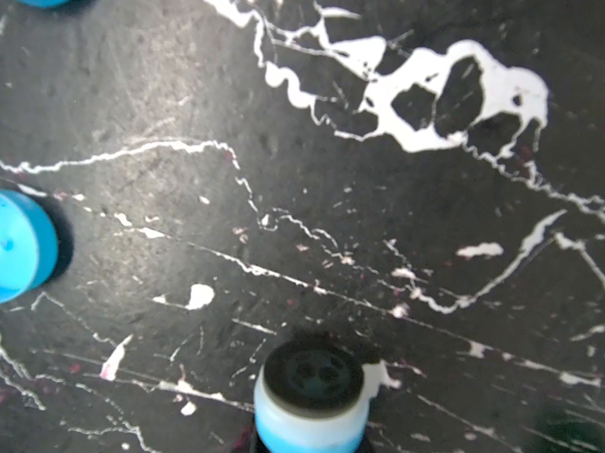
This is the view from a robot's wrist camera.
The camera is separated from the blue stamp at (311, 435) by 66 millimetres.
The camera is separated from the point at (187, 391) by 92 millimetres.
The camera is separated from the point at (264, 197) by 84 millimetres.
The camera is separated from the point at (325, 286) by 87 millimetres.
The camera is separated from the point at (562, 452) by 93 millimetres.
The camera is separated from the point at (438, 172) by 83 millimetres.
